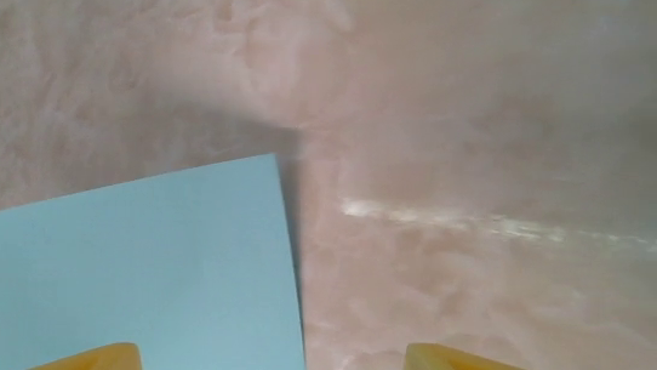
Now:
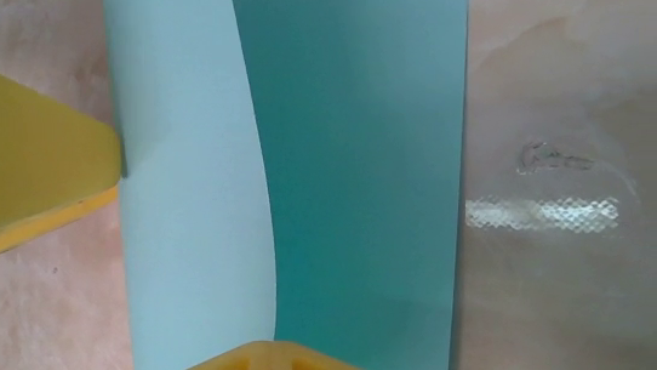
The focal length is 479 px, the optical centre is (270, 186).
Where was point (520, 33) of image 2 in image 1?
[379, 348]
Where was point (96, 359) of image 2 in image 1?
out of view
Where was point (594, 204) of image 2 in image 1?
out of view
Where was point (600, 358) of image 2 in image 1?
out of view
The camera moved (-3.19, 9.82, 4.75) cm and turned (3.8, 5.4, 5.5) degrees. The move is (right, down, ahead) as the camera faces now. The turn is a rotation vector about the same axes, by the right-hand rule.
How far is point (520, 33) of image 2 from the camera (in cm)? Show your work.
In image 1: (379, 348)
Lens distortion: small
Corrected for the turn = (379, 348) rotated by (-3.8, -5.4, -5.5) degrees = (351, 372)
Shift in y = 372 - 33 = 339 px
Pixels from centre = 372 - 186 = 186 px
Depth = (focal length * move down - pixels from centre * move ahead) / shift = (479 * 9.82 - 186 * 4.75) / 339 = (4703.78 - 883.5) / 339 = 3820.28 / 339 = 11.3 cm
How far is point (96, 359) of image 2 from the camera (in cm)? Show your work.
In image 1: out of view, so can't triangulate
Depth by eye: about 22.1 cm
